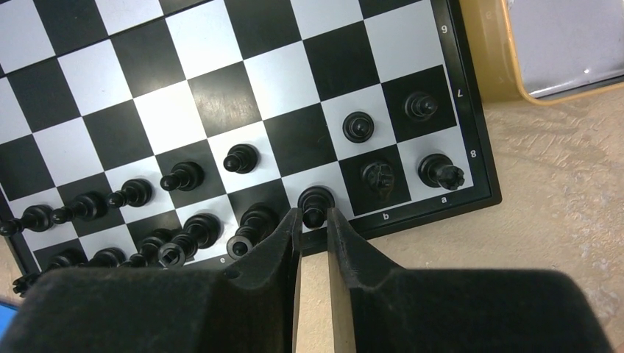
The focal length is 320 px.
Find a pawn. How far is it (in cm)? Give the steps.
Location: (241, 159)
Edge pixels: (224, 158), (257, 158)
Span in the image = 257 - 224 = 33 px
Physical span ≈ 1.7 cm
Distance = focal length · physical span / span in the image = 320 · 1.7 / 33 = 16.5 cm
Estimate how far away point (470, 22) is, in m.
0.147
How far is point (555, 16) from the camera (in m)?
0.162
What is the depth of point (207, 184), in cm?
17.4
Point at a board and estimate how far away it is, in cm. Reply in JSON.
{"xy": [146, 82], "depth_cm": 16.6}
